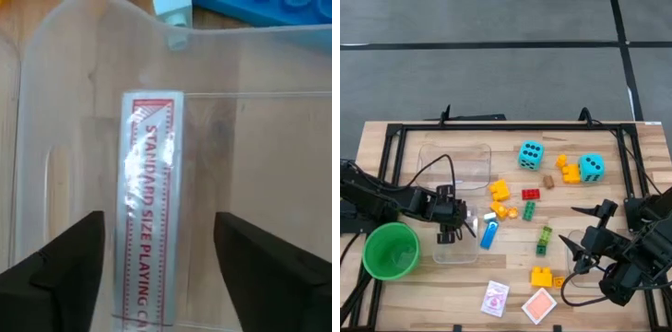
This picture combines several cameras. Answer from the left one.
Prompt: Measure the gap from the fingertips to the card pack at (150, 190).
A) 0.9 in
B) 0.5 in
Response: A

